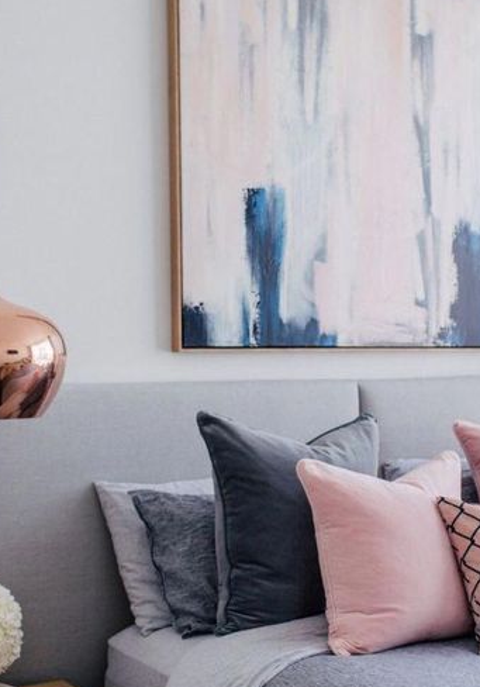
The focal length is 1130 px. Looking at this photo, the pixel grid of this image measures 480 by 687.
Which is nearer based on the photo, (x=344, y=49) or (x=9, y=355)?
(x=9, y=355)

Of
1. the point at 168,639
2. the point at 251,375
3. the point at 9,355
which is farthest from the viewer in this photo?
the point at 251,375

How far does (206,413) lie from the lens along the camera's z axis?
2518 mm

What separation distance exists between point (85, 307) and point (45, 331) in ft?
2.05

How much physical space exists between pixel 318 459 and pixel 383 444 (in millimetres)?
517

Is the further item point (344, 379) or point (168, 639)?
point (344, 379)

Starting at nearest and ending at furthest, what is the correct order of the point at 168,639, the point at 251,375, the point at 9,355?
1. the point at 9,355
2. the point at 168,639
3. the point at 251,375

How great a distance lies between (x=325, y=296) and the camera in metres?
3.12

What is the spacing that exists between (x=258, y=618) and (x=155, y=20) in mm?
1538

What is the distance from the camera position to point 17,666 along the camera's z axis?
260 cm

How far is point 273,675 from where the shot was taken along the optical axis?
83.8 inches

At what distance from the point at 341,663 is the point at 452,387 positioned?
1.28m

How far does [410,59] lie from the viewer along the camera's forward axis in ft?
10.9

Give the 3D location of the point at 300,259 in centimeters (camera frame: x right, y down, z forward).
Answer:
(16, -23, 309)

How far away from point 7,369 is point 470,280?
1.70 m

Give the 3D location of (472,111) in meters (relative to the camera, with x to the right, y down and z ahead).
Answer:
(0.71, -0.71, 3.43)

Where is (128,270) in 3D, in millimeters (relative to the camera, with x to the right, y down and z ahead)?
(-280, -183, 2884)

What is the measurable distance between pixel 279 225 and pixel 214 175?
0.75ft

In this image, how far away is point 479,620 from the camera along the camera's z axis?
2.26 meters

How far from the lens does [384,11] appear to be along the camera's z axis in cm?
328

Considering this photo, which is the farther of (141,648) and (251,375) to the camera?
(251,375)

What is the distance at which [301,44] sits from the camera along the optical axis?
3.13 meters

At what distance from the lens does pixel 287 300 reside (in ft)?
10.0
